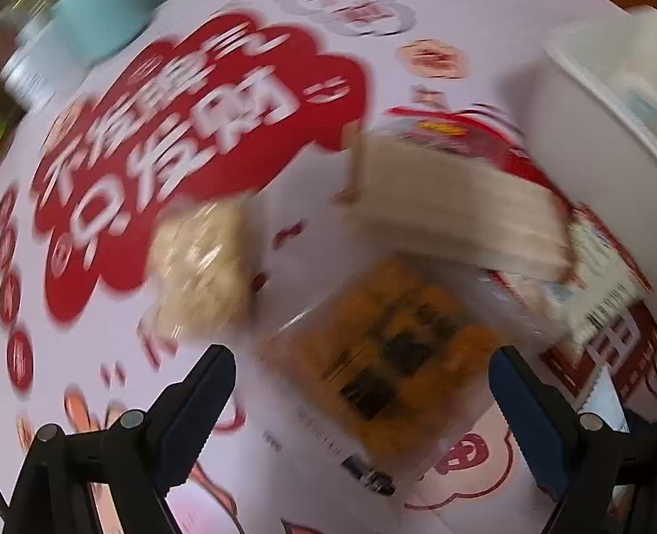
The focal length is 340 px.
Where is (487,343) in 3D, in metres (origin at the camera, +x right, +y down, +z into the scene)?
(0.065, 0.032, 0.126)

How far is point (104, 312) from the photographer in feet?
0.637

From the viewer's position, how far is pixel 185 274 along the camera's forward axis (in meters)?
0.161

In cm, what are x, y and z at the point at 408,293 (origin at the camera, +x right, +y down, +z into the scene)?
(3.3, 1.1, 13.7)

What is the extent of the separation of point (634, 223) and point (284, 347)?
0.602 ft

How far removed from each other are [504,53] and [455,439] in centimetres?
29.1

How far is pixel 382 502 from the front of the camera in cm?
11.0

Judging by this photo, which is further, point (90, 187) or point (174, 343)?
point (90, 187)

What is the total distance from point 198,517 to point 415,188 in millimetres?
210

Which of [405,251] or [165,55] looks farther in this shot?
[165,55]

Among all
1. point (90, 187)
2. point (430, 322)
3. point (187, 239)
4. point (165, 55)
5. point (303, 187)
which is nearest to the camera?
point (430, 322)

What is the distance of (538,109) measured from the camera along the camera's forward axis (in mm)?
148

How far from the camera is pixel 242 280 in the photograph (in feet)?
0.535

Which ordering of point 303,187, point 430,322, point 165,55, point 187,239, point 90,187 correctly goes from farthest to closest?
point 165,55
point 90,187
point 303,187
point 187,239
point 430,322

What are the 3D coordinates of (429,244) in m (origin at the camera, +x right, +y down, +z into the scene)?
(0.041, -0.009, 0.134)

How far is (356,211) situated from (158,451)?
0.105m

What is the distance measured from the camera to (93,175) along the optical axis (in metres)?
0.239

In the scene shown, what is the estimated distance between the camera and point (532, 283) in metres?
0.148

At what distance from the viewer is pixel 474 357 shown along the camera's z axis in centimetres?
12.4

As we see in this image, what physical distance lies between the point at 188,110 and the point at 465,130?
211 mm

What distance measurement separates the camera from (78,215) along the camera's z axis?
0.744ft

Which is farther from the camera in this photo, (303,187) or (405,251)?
(303,187)

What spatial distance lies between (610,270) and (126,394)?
290mm
